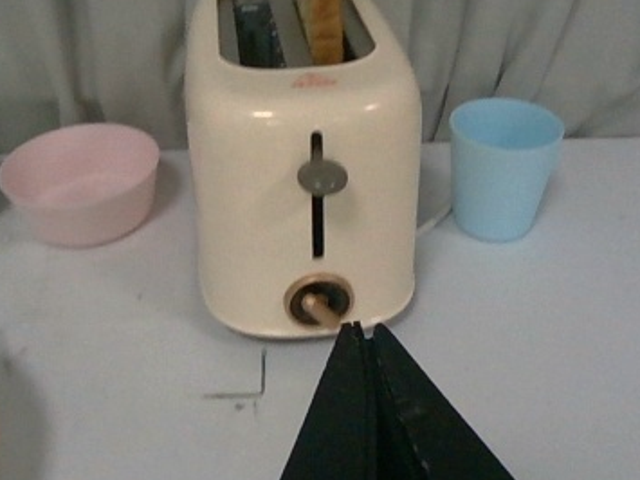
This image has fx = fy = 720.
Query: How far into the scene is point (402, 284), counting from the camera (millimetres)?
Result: Around 433 millimetres.
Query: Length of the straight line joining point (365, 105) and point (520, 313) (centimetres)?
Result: approx 19.1 centimetres
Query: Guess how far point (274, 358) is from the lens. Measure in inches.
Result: Roughly 17.1 inches.
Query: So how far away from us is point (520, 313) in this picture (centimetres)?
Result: It's 47.2 centimetres away.
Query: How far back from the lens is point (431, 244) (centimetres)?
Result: I'd estimate 52.7 centimetres.
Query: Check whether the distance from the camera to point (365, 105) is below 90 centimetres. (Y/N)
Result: Y
